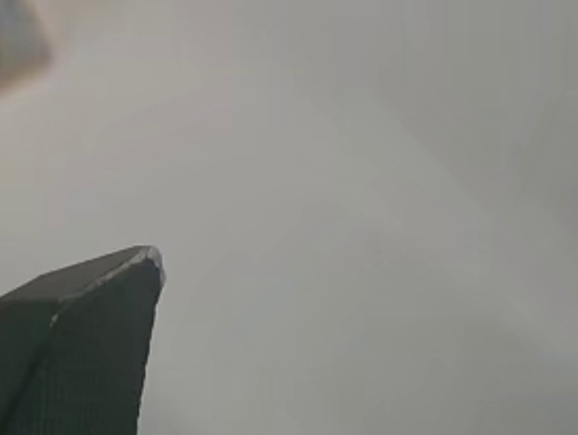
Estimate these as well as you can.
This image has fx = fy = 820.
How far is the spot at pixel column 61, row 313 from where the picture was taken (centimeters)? 7.6 centimeters.
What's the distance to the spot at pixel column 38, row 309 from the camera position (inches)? 3.0 inches.
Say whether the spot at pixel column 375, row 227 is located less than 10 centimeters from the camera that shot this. No.
